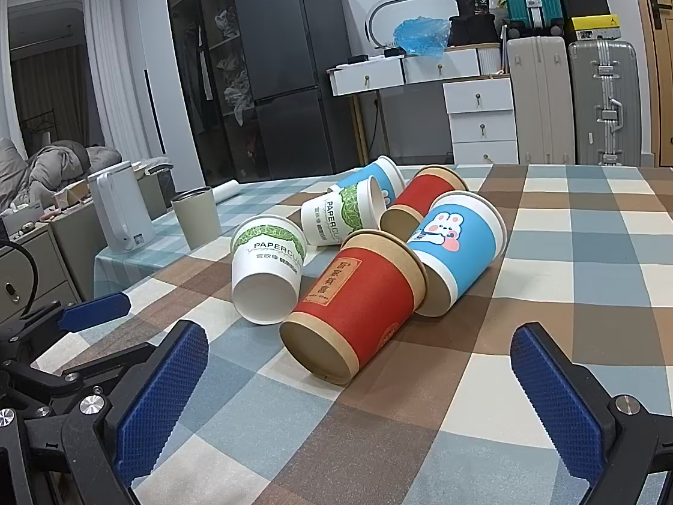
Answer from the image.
Q: Which sits further from the lens, the white-and-green cup at pixel (267, 246) or the blue-and-white cup at pixel (457, 241)?
A: the white-and-green cup
Q: will need to grip the white-and-green cup at pixel (267, 246), how wide is it
Answer in cm.
A: about 5.9 cm
Q: Not the length, the width: how wide is the red cup at pixel (373, 284) in cm?
A: about 5.8 cm
